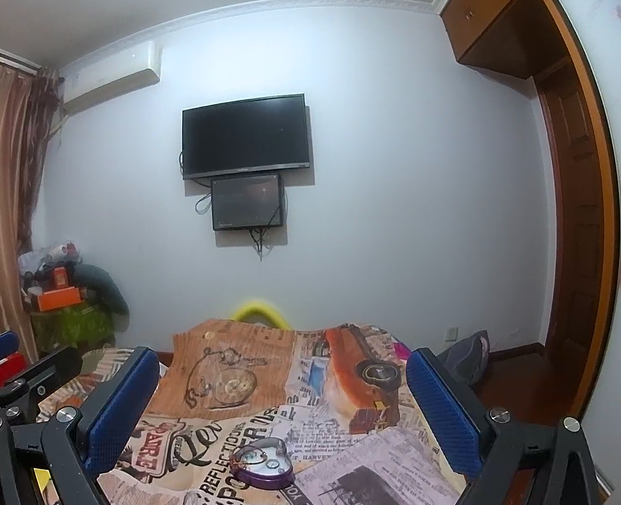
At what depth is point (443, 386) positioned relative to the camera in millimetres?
94

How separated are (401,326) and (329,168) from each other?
1023mm

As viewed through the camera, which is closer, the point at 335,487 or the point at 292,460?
the point at 335,487

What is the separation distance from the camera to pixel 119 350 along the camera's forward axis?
1.096 meters

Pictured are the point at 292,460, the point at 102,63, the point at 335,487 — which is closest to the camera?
the point at 335,487

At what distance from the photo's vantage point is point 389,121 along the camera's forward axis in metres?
1.608

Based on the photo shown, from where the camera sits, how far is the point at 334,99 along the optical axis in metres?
1.598

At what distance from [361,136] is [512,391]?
5.799 feet

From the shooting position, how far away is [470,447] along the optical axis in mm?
69

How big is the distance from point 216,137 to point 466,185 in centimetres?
151.1

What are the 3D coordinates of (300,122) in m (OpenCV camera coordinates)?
(-0.045, -0.722, 1.544)

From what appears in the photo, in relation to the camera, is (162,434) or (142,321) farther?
(142,321)

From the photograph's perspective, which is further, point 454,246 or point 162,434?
point 454,246

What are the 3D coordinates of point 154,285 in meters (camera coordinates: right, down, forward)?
(-0.978, 0.204, 1.693)

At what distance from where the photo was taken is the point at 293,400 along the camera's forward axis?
67.7 centimetres

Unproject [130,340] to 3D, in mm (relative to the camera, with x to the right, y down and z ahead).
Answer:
(-1237, 602, 1725)

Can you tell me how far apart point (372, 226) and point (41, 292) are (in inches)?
77.91

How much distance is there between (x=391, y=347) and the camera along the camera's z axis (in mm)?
936

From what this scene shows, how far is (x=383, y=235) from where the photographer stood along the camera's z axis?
1668mm

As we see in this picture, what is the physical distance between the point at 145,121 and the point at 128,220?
0.672 metres

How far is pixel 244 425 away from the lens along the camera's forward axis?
50.6cm

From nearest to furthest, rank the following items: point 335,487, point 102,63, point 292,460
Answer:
1. point 335,487
2. point 292,460
3. point 102,63

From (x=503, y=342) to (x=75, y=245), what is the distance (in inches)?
124.65
